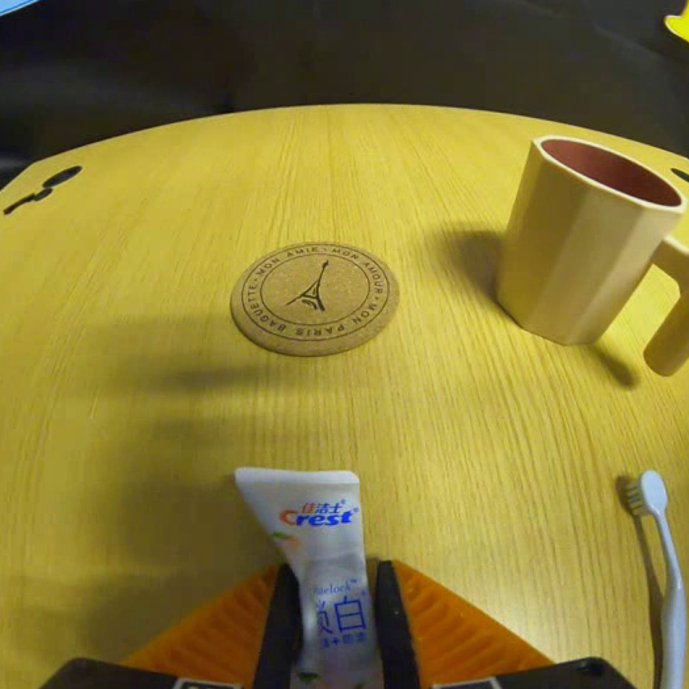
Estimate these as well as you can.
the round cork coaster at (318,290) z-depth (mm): 221
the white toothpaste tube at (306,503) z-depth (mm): 131
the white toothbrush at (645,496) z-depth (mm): 140
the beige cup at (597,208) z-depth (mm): 127
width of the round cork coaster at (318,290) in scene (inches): 4
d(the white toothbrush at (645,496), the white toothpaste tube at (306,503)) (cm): 14
